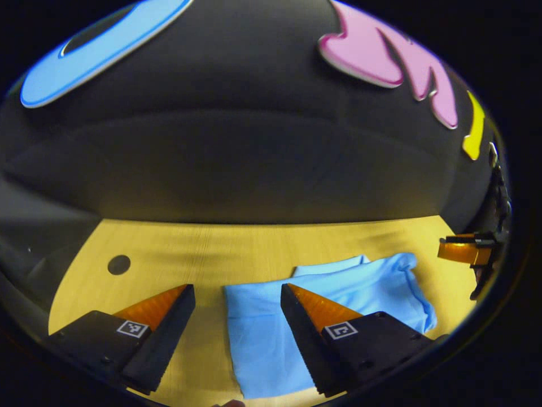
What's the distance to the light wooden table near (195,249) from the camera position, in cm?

30.7 centimetres

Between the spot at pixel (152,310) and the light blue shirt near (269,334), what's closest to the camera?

the spot at pixel (152,310)

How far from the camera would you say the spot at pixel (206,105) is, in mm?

146 millimetres

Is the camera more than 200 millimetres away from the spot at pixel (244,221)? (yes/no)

yes

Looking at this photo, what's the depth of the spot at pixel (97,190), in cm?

20.3 centimetres

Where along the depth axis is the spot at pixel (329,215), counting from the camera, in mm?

358 millimetres

